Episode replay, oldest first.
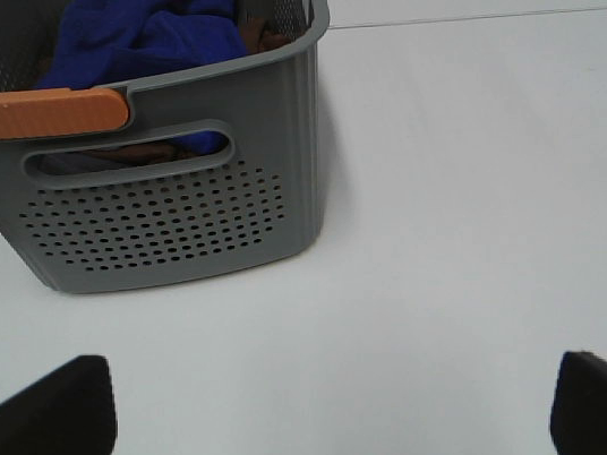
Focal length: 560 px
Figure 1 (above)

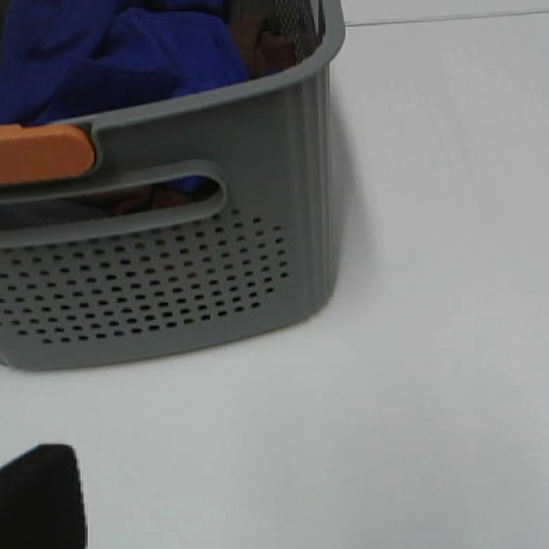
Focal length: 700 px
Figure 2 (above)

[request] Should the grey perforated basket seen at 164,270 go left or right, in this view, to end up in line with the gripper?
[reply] right
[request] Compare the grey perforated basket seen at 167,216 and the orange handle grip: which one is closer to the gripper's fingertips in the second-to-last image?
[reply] the orange handle grip
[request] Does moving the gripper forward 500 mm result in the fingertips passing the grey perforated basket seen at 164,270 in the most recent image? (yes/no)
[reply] yes
